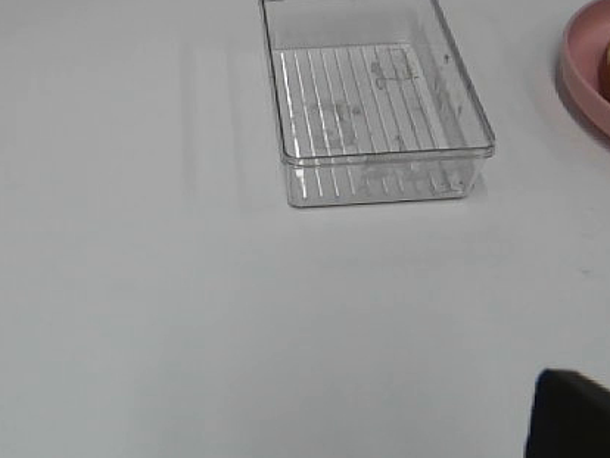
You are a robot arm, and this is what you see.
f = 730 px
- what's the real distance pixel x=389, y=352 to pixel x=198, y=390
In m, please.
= 0.11
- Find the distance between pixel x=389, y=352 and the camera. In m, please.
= 0.41
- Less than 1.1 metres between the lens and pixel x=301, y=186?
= Yes
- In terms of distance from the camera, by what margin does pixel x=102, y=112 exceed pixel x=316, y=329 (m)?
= 0.11
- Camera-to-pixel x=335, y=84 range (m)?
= 0.57
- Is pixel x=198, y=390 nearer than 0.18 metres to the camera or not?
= No
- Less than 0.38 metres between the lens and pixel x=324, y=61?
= No
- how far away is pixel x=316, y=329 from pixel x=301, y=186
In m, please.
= 0.10
